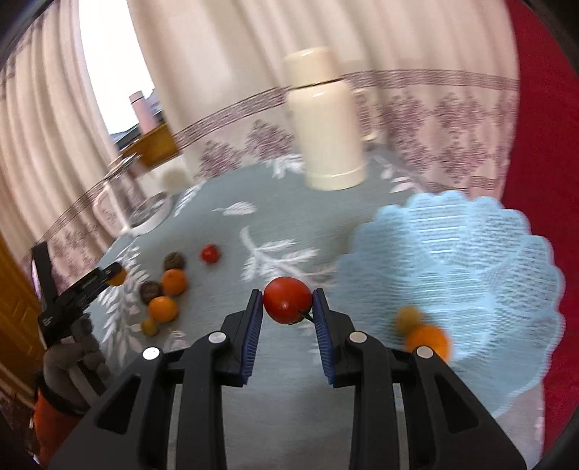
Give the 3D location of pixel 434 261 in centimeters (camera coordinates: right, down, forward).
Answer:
(15.9, 2.4, 20.2)

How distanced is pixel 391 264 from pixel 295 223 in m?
0.161

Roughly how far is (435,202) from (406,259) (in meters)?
0.070

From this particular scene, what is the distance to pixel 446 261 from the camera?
0.195 meters

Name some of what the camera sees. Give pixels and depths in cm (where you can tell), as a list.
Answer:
- yellowish fruit (408, 316): 15.2 cm
- light blue lace basket (481, 253)
- red tomato (287, 299): 11.6 cm

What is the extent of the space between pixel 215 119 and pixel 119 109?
0.462 meters

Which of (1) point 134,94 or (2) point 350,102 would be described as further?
(1) point 134,94

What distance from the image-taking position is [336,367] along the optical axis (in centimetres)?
6.5

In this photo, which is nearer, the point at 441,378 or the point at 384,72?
the point at 441,378

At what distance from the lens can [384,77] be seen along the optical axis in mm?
407

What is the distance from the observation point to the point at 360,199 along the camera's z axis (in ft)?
1.088

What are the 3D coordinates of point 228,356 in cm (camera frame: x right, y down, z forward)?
(-2.1, 4.2, 7.0)

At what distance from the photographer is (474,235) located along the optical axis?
0.176m

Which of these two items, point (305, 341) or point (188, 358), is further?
point (305, 341)

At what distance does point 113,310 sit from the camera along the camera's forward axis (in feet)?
1.001

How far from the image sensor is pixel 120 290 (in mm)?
343

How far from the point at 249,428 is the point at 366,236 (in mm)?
210

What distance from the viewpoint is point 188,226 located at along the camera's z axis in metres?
0.431
